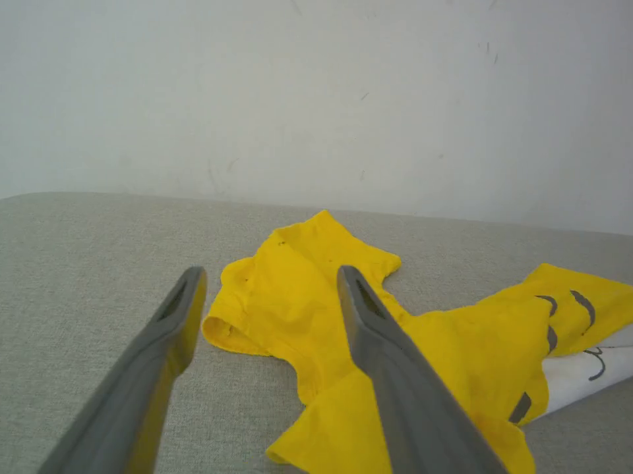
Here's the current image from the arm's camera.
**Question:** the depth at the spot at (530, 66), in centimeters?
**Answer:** roughly 49.8 centimeters

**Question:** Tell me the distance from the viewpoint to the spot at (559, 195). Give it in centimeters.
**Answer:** roughly 64.9 centimeters

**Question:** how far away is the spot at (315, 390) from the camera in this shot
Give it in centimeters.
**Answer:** roughly 20.9 centimeters

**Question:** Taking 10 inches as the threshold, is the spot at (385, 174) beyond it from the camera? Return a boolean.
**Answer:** true

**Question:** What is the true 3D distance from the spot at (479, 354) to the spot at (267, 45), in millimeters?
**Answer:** roughly 450 millimeters

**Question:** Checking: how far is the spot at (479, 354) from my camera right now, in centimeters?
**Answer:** roughly 18.3 centimeters

